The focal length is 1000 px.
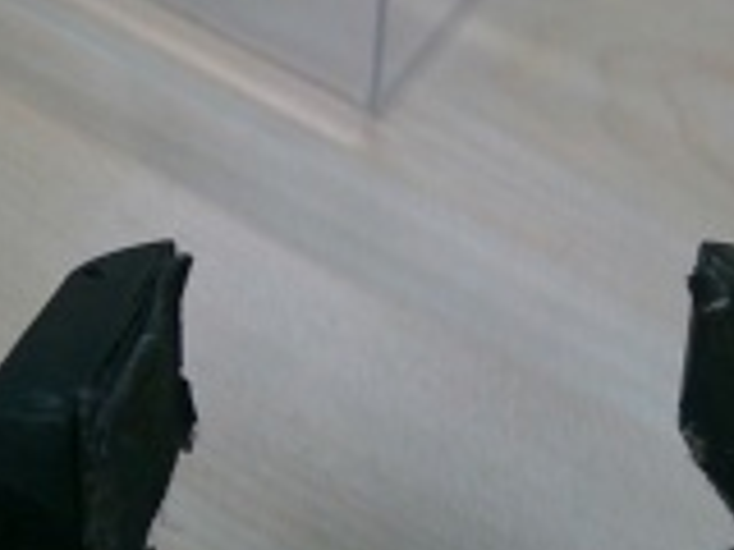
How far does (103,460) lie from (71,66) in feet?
0.437

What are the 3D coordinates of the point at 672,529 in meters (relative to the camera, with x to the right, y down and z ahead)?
(0.045, 0.038, 0.149)

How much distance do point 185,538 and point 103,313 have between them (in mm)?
72

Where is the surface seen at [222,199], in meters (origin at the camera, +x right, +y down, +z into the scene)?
(-0.025, -0.013, 0.174)

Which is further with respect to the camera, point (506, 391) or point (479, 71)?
point (479, 71)

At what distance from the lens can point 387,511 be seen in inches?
5.82

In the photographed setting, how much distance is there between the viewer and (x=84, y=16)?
0.637 feet

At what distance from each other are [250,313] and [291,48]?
0.051 meters

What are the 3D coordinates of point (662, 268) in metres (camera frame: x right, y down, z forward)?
(0.051, -0.001, 0.172)

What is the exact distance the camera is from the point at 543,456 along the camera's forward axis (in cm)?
15.4

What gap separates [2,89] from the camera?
18.4cm

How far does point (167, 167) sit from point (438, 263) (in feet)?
0.167

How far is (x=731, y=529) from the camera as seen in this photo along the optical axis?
14.9 centimetres

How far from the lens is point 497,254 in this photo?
0.172m

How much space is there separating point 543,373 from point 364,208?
0.042 m

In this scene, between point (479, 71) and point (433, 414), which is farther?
point (479, 71)

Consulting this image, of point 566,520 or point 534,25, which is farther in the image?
point 534,25

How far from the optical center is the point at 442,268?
0.169 m

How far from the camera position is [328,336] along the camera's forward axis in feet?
0.530

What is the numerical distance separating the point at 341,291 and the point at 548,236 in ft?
0.124

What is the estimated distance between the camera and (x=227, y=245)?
6.66 inches
